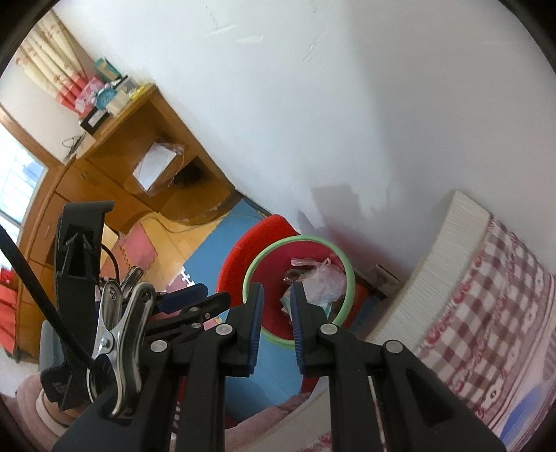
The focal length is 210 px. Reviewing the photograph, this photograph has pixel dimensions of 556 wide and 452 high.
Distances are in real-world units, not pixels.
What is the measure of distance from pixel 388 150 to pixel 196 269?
1.128m

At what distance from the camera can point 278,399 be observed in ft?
2.436

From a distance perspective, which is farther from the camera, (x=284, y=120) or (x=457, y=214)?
(x=284, y=120)

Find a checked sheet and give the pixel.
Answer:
[486, 295]

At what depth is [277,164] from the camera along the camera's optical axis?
468mm

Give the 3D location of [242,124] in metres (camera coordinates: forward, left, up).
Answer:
(0.412, 0.078, 0.232)

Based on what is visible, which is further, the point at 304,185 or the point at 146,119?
the point at 146,119

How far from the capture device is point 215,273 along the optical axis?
3.540 feet

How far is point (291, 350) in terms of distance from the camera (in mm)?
822

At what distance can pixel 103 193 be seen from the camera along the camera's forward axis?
1.052 metres

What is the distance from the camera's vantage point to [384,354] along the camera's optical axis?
0.204 feet

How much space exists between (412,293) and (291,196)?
0.485m

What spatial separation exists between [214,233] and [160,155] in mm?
528

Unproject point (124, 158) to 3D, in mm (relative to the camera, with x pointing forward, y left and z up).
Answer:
(870, 818, 397)

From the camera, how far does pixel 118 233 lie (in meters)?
1.481

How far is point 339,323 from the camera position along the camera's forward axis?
1.174 feet

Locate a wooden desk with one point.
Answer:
(114,166)

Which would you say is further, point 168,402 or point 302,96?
point 302,96

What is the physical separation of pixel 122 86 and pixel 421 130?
105.4 cm
